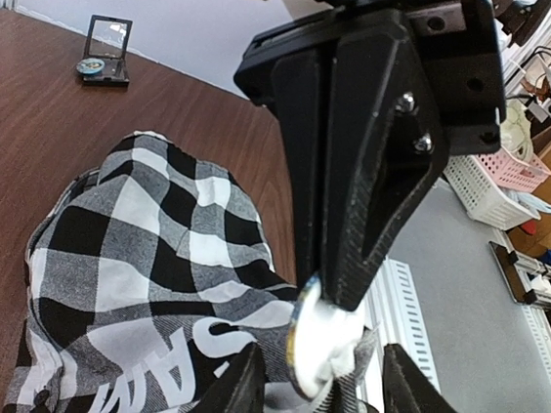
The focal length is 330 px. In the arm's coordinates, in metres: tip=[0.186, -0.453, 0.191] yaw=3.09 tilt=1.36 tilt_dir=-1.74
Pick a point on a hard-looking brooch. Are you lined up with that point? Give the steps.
Hard-looking brooch: pixel (305, 340)
Where the gripper would land if lowered straight down: (323, 359)
Gap right in the picture ≈ -0.015 m
Gap up in the picture ≈ -0.004 m
Picture right, in the arm's axes = (cos(yaw), sin(yaw)) = (cos(3.09), sin(3.09)) = (-0.999, 0.052)
Picture up, in the arm's axes = (-sin(yaw), cos(yaw)) = (-0.052, -0.999)
Move = gap right * picture right + gap up * picture up = -0.015 * (-0.999, 0.052) + (-0.004) * (-0.052, -0.999) = (0.015, 0.003) m
New position = tip + move = (0.186, -0.453) + (0.015, 0.003) = (0.201, -0.450) m
Length of the move = sqrt(0.015^2 + 0.003^2) = 0.015 m
Lined up (within 0.02 m)? 0.015 < 0.02, so yes
